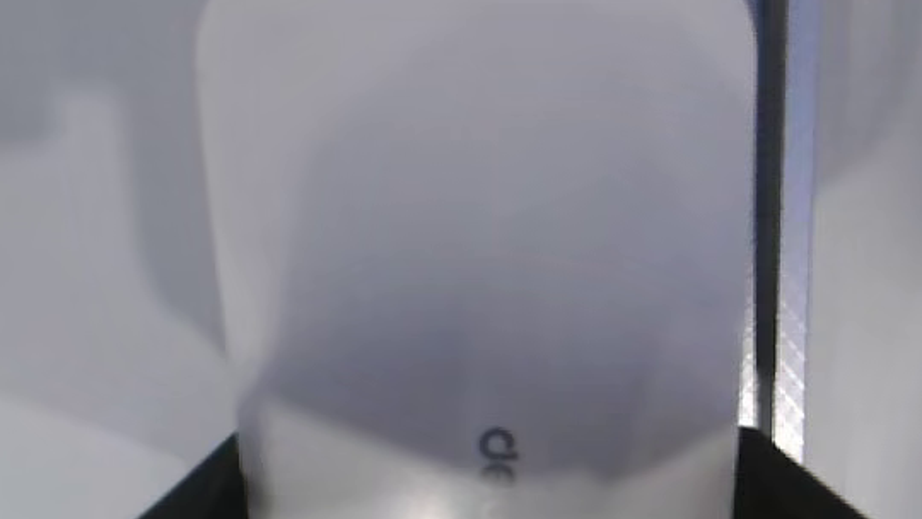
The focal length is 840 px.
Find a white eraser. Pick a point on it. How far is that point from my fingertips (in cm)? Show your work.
Where the fingertips would meet: at (494, 475), depth ≈ 12.1 cm
White eraser: at (482, 263), depth ≈ 9.4 cm
Ahead = object depth - fingertip depth = 9.4 - 12.1 = -2.7 cm
Right of the fingertips ≈ -0.1 cm
Down from the fingertips ≈ -3.0 cm
Straight-line distance = √(ahead² + right² + down²) = √((-2.7)² + (-0.1)² + (-3.0)²) = 4.0 cm
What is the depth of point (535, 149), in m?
0.091
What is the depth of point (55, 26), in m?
0.114
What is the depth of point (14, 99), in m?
0.117
